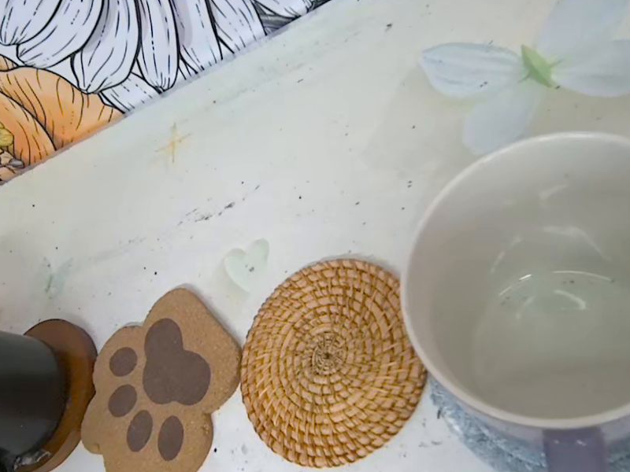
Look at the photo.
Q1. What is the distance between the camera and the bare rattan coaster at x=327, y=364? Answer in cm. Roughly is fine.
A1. The bare rattan coaster at x=327, y=364 lies at roughly 28 cm from the camera.

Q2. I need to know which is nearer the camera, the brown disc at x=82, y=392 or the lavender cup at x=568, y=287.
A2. Comparing how far the brown disc at x=82, y=392 and the lavender cup at x=568, y=287 are from the camera, the nearer is the lavender cup.

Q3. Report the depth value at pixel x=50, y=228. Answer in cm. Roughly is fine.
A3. Pixel x=50, y=228 sits 45 cm from the camera.

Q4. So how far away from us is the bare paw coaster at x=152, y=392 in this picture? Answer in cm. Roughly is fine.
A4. From where the picture was taken, the bare paw coaster at x=152, y=392 is about 32 cm away.

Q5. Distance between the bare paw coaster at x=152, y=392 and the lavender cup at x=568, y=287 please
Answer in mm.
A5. The straight-line distance between the bare paw coaster at x=152, y=392 and the lavender cup at x=568, y=287 is 235 mm.

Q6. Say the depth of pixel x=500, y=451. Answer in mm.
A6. The z-distance from the camera to pixel x=500, y=451 is 225 mm.

